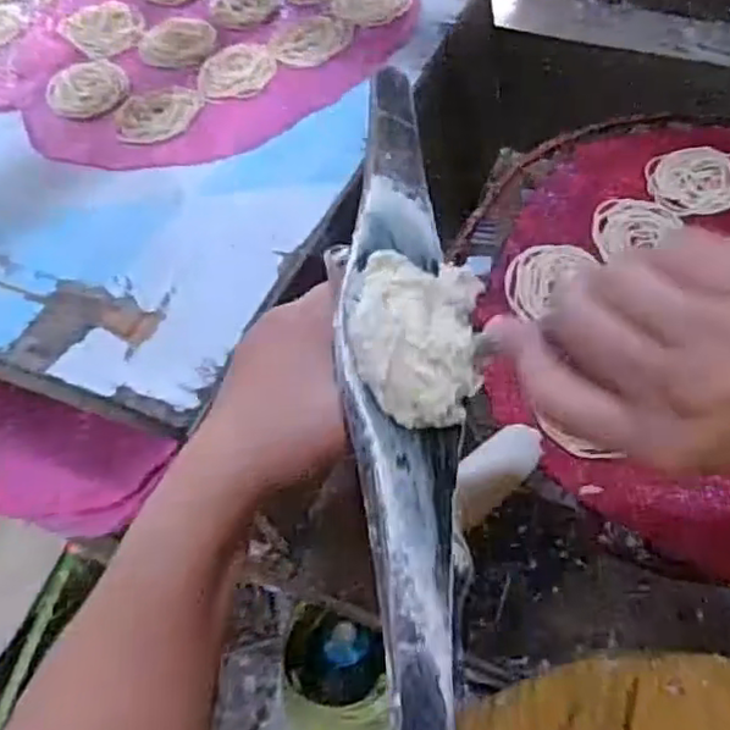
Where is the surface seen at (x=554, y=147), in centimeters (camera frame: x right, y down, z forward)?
(16.5, -18.8, 61.1)

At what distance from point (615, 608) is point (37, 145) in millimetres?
619

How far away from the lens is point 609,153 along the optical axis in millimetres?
594

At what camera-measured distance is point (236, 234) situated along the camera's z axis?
1.925 ft

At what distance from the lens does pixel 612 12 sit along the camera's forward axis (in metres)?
0.87

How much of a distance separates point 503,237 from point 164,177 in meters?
0.28

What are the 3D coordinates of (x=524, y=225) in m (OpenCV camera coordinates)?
(0.129, -0.112, 0.576)

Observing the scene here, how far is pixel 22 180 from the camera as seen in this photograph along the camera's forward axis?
2.197 feet

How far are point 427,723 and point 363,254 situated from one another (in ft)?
0.57

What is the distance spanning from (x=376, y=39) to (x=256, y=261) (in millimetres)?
261

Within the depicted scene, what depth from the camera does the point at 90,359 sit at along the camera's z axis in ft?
1.82

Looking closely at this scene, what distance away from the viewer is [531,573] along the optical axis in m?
0.66

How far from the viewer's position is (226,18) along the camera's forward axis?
730 millimetres

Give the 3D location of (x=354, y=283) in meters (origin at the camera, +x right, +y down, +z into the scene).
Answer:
(-0.001, -0.035, 0.310)

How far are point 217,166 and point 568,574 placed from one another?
1.465ft

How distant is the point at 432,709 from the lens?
25.6cm

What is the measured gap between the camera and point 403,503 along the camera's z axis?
11.10 inches
